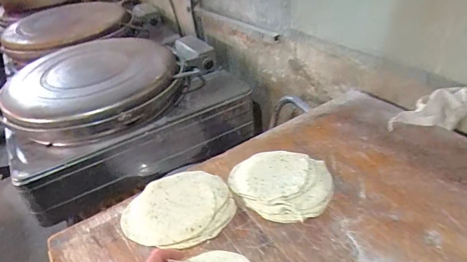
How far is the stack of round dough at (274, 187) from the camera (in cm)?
66.1
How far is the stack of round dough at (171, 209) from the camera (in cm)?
65.2
